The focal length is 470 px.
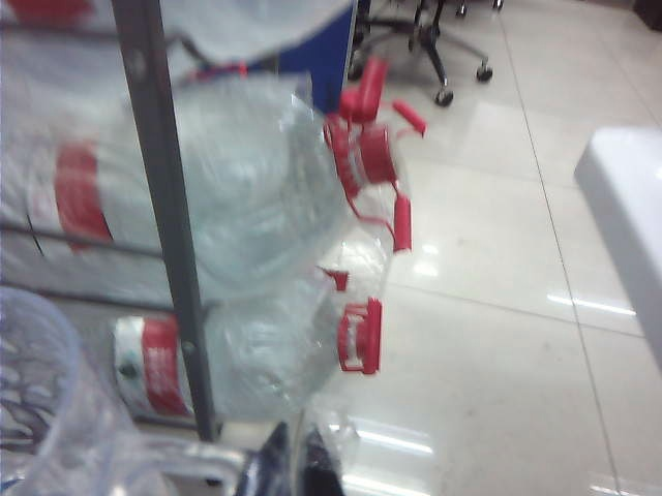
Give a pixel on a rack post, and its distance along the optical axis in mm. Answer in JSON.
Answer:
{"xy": [164, 207], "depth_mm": 338}

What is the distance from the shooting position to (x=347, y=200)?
45.6 cm

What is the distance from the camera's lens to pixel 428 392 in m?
0.852

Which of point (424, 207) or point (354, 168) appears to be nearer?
point (354, 168)

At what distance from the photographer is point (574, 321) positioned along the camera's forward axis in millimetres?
1000

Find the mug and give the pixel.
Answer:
(48, 412)

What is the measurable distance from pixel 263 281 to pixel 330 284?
22.6 cm

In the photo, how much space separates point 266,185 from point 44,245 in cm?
22.5

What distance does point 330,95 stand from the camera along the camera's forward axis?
119.9cm

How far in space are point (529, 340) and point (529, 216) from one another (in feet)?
1.301

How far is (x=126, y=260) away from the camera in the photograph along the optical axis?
43.5 centimetres

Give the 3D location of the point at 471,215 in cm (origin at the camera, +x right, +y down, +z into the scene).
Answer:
(33.6, -8.7, 120.3)

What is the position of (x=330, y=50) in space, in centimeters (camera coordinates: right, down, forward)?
(-2.2, -47.7, 112.8)

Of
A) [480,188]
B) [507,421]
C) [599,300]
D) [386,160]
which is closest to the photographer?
[386,160]

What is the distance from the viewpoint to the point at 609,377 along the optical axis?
36.00 inches

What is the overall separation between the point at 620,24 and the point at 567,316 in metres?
2.032

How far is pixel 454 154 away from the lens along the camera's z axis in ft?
4.537

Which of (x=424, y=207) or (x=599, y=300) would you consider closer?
(x=599, y=300)

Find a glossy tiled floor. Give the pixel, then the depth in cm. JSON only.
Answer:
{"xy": [497, 311], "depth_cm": 99.5}

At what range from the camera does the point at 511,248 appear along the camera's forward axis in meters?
1.132
